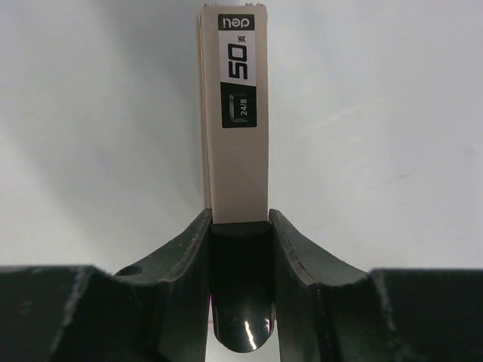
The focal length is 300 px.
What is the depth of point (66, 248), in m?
0.230
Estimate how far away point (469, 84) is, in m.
0.175
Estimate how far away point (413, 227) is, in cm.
20.5
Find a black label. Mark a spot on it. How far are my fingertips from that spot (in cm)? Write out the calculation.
Where the fingertips would meet: pixel (237, 211), depth ~ 14.9 cm
Black label: pixel (229, 22), depth ~ 11.5 cm
Forward = object depth - fingertip depth = 11.5 - 14.9 = -3.4 cm
Right of the fingertips ~ -0.3 cm
Down from the fingertips ~ -7.7 cm
Total distance = sqrt(forward**2 + right**2 + down**2) = sqrt((-3.4)**2 + (-0.3)**2 + (-7.7)**2) = 8.4 cm
